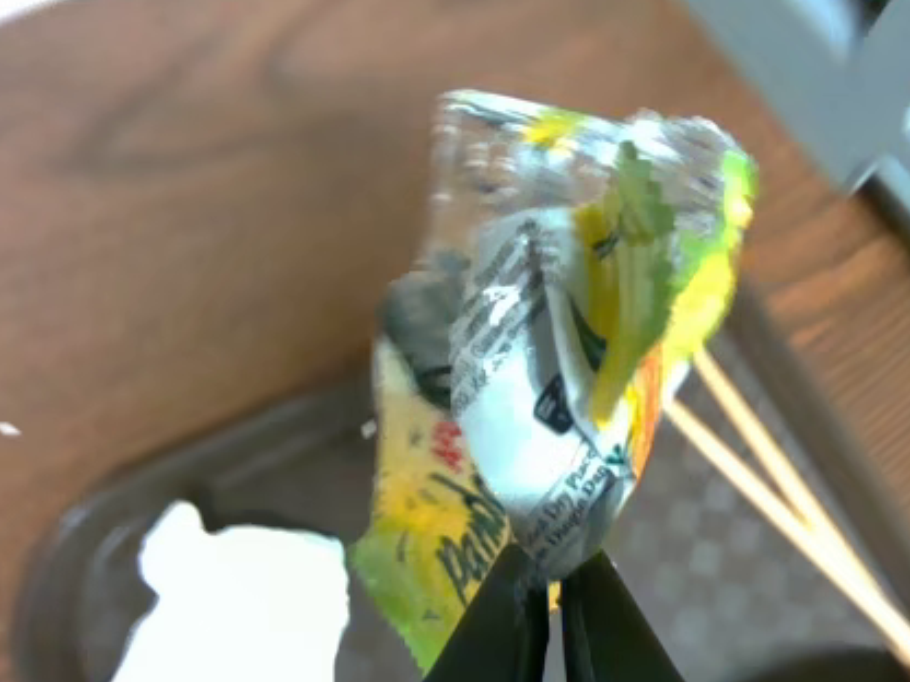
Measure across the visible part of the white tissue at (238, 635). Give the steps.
Physical size ~ 6.3 cm
Edge pixels: (149, 614), (334, 658)
Apparent size = sqrt((334 - 149)**2 + (658 - 614)**2) = 190 px
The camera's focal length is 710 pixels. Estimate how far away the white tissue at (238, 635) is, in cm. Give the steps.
Depth = focal length * physical size / apparent size = 710 * 6.3 / 190 = 23.5 cm
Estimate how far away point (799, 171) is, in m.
0.34
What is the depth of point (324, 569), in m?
0.25
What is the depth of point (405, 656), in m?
0.25
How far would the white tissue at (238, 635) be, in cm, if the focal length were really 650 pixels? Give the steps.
Depth = focal length * physical size / apparent size = 650 * 6.3 / 190 = 21.6 cm
